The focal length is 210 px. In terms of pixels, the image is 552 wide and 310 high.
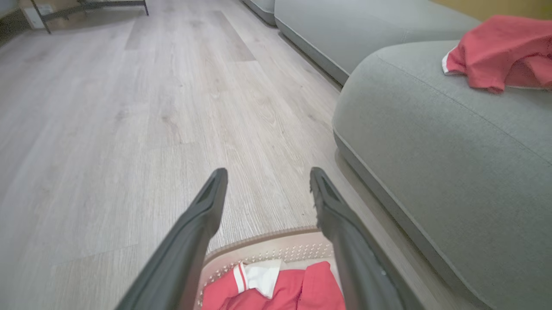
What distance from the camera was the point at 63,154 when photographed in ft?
2.096

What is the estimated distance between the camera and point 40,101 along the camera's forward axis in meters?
0.826

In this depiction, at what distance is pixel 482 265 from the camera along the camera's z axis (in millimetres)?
310

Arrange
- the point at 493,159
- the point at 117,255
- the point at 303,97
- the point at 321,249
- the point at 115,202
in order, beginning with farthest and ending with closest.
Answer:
the point at 303,97 → the point at 115,202 → the point at 117,255 → the point at 321,249 → the point at 493,159

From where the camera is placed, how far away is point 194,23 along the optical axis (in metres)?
1.634

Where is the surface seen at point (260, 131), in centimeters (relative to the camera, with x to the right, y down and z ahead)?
(-5.0, -6.0, 77.2)

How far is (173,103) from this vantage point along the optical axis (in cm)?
86.2

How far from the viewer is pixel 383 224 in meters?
0.538

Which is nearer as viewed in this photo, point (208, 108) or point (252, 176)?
point (252, 176)

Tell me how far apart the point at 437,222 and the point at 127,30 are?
197.8 cm

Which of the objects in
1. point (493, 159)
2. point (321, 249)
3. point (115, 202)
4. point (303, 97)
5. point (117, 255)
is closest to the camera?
point (493, 159)

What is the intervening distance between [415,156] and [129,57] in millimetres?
1418

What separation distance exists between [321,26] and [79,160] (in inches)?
43.76

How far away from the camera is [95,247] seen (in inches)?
18.02

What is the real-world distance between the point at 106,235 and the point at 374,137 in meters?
0.663

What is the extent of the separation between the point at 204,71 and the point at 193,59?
171 mm

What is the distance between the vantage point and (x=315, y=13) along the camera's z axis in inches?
41.41

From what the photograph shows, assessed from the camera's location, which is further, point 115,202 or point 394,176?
point 115,202

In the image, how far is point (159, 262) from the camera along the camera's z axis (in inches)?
2.52

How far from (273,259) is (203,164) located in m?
0.374

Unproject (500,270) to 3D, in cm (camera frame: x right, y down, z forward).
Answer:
(34.1, 18.5, 28.9)

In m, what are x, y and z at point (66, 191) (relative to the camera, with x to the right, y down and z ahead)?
(-0.568, 0.120, 0.550)

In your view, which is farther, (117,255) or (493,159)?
(117,255)
